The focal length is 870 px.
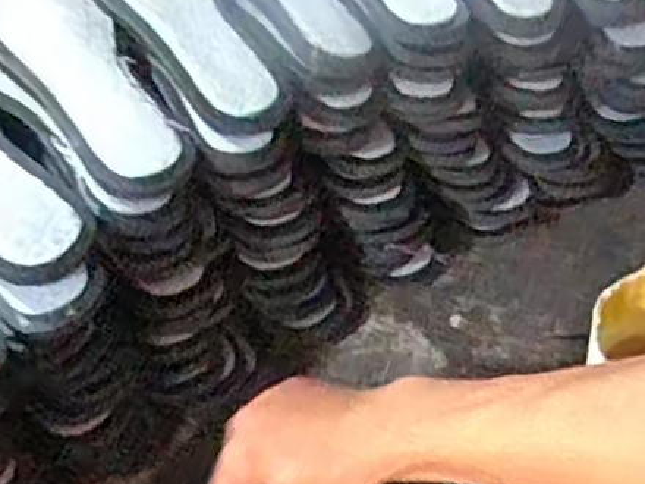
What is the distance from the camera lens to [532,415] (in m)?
0.403

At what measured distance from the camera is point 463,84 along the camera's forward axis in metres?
0.640

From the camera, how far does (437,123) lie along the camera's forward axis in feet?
2.139

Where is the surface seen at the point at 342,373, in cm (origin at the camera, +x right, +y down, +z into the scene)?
(1.6, 10.5, 69.9)

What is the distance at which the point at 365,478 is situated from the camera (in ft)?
1.521

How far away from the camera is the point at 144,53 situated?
58.4 cm

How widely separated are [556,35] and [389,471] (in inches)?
14.27

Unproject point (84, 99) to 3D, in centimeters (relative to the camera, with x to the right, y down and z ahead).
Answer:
(-15.0, -9.0, 55.9)

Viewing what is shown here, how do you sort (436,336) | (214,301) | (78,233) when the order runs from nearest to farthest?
(78,233) < (214,301) < (436,336)

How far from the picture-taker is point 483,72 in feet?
2.115

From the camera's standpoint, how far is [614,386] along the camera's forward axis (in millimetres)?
382

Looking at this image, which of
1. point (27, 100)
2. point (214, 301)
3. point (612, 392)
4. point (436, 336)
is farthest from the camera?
point (436, 336)

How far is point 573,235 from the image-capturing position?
0.755m

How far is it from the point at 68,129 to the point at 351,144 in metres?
0.195

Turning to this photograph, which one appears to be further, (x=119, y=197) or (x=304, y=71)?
(x=304, y=71)

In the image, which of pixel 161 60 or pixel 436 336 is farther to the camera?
pixel 436 336

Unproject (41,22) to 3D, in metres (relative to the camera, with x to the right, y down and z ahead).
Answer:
(-0.190, -0.148, 0.601)

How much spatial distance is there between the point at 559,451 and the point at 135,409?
33.1 cm

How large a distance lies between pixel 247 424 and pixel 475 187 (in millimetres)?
307

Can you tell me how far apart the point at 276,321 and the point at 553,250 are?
0.256 meters

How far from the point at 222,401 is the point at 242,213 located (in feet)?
0.489

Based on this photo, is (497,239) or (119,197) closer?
(119,197)

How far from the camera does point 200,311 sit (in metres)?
0.630
